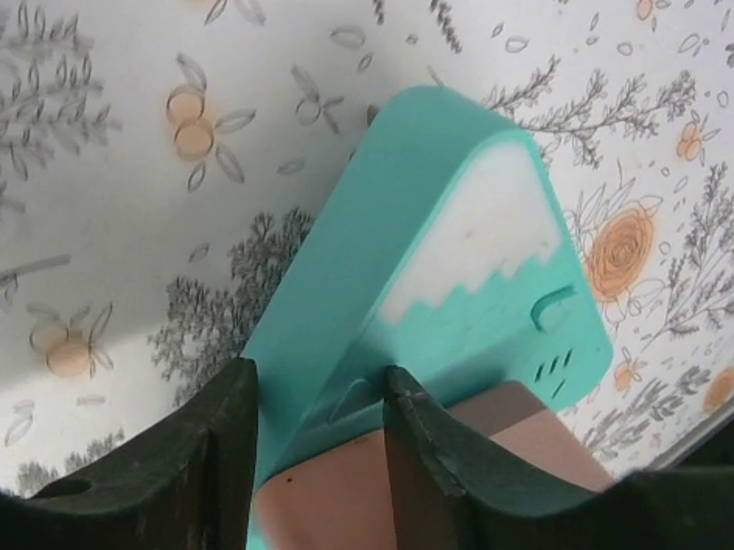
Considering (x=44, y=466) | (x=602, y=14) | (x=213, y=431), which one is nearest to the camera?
(x=213, y=431)

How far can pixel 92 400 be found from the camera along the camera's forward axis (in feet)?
0.494

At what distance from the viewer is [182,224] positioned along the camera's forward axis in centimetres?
14.9

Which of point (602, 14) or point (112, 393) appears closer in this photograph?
point (112, 393)

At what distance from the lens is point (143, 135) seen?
137 millimetres

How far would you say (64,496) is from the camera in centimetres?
6.6

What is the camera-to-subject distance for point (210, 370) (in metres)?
0.167

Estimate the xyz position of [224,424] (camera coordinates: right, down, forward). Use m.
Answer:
(-0.024, 0.025, 0.101)

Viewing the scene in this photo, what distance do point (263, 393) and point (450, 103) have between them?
8.0cm

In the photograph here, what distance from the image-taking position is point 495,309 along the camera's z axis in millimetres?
156

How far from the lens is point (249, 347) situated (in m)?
0.151

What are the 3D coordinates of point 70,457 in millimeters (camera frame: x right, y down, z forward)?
(-78, 48, 152)

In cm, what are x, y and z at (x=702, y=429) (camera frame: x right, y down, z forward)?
(19.7, 9.2, 37.2)

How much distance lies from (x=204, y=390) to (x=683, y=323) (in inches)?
10.58

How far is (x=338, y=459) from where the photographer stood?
0.145 metres

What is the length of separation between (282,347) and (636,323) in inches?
7.92

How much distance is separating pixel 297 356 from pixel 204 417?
0.041 m

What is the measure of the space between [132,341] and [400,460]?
0.265 ft

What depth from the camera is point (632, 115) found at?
23.3 centimetres

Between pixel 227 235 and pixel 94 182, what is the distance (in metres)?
0.036

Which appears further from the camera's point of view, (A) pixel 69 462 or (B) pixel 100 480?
(A) pixel 69 462

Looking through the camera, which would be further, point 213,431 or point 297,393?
point 297,393

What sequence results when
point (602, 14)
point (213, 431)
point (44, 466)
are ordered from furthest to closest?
point (602, 14) → point (44, 466) → point (213, 431)
